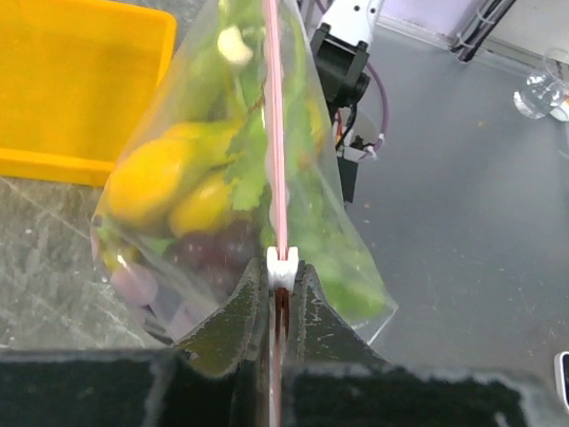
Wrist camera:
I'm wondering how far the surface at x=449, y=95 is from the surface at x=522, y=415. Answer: roughly 78.9 centimeters
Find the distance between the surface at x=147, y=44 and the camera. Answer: I'd say 62.2 centimeters.
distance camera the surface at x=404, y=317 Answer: Depth: 54.1 centimeters.
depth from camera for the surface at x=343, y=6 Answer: Maybe 49.8 centimeters.
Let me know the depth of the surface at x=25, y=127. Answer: Maybe 54.1 centimeters.
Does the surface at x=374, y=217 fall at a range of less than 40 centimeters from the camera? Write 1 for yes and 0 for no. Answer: 0
